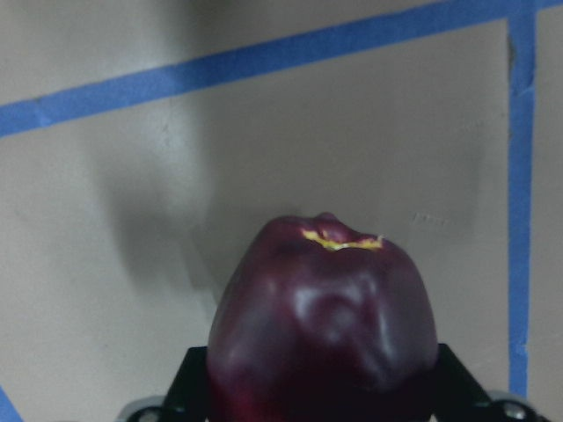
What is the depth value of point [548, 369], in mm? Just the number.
214
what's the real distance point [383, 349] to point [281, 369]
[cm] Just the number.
3.4
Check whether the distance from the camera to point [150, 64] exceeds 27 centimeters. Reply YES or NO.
NO.
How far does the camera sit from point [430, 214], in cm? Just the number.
17.5
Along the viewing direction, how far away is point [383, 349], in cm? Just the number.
13.3
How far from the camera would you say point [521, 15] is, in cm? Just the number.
14.9
